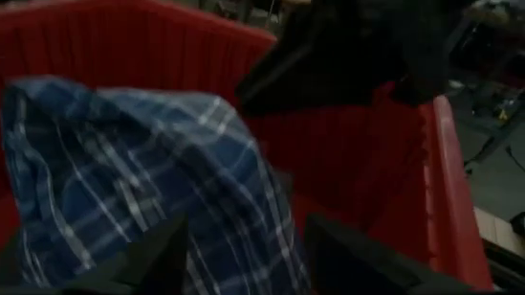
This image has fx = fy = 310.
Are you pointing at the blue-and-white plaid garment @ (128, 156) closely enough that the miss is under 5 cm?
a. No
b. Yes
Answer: a. No
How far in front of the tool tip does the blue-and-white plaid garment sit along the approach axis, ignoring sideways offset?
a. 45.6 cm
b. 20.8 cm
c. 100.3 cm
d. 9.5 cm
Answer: d. 9.5 cm
